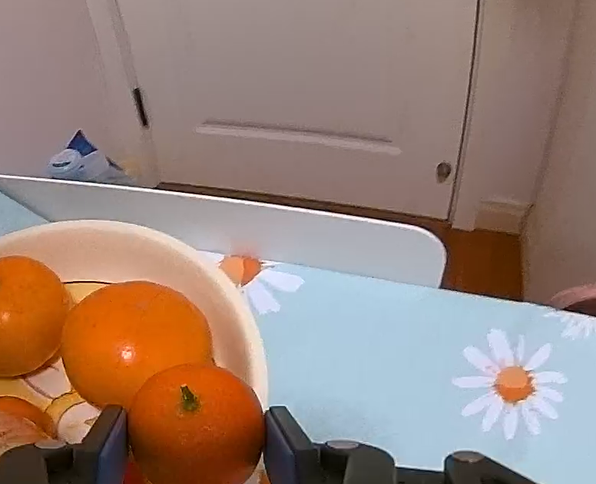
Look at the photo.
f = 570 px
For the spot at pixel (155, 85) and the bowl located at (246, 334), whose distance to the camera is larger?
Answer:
spot at pixel (155, 85)
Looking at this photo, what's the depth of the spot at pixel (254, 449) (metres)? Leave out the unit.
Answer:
0.130
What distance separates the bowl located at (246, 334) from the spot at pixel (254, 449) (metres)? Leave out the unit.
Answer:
0.100
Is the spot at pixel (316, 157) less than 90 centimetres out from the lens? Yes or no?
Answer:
No.
